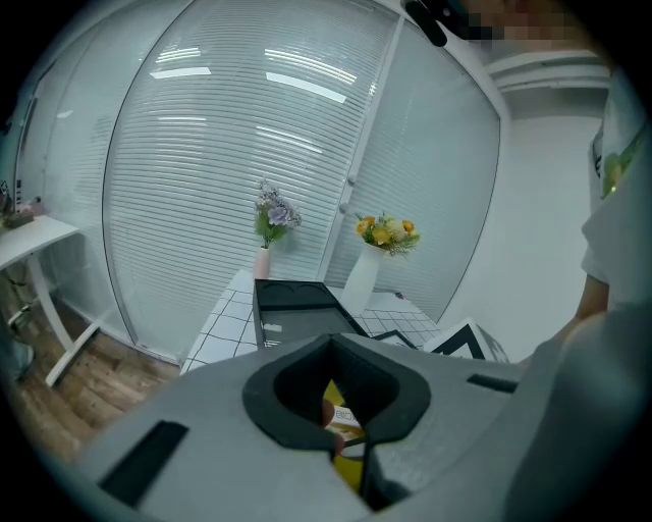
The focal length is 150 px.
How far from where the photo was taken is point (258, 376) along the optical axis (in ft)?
0.165

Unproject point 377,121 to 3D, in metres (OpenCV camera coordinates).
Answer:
(0.204, -0.570, 0.485)

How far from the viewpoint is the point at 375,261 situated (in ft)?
1.519

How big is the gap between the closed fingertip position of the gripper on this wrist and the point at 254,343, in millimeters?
265

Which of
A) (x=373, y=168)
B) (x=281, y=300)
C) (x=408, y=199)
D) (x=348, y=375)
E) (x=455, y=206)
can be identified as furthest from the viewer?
(x=455, y=206)

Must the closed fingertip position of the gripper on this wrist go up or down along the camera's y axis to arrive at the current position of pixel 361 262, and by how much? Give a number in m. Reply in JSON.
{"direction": "up", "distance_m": 0.049}

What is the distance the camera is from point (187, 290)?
52.7cm

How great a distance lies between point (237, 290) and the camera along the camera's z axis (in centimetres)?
43.4

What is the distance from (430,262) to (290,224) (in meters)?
0.796

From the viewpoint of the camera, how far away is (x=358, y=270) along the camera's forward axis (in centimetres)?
48.3

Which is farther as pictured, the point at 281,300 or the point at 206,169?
the point at 206,169

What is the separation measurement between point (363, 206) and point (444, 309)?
1.080 m

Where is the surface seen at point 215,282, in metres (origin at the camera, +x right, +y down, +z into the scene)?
(-0.462, 0.090, 0.550)

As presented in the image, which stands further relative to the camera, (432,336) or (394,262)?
(394,262)

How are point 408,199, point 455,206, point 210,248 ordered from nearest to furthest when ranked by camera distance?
point 210,248 < point 408,199 < point 455,206

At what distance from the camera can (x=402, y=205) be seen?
63.6 cm

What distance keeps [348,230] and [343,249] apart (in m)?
0.080

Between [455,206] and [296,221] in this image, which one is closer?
[296,221]

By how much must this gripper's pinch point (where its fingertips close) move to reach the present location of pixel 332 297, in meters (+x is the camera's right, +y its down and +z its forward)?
(0.006, 0.046, 0.307)

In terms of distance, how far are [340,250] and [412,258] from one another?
40.6 cm

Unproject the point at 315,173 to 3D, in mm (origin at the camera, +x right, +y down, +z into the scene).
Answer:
(-45, -318, 515)

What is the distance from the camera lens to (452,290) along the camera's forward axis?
3.154 ft

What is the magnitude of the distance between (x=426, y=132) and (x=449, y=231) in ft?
1.835

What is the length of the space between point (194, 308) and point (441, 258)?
134.7 centimetres

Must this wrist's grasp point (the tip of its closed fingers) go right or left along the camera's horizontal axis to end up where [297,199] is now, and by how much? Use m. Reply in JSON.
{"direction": "left", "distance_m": 0.116}

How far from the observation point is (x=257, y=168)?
0.461m

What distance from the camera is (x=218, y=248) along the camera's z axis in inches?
20.21
